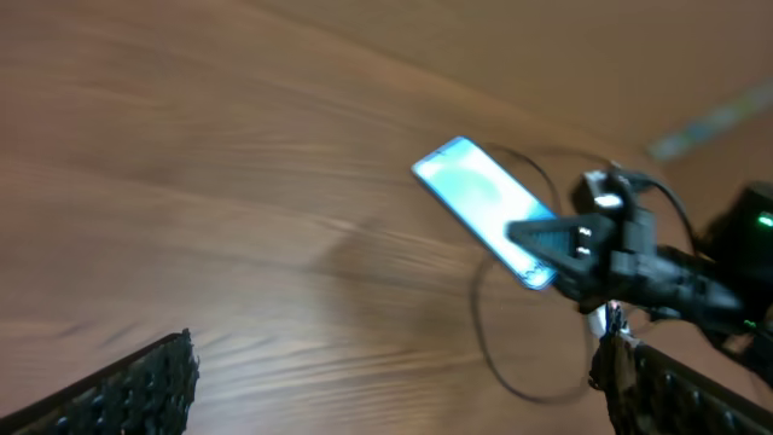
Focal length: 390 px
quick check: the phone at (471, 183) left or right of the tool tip right
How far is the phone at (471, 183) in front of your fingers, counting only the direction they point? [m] 0.276 meters
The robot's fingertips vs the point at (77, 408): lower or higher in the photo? higher
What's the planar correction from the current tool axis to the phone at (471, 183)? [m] 0.079 meters to the right; 0.061 meters down
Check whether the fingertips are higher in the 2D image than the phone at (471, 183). no
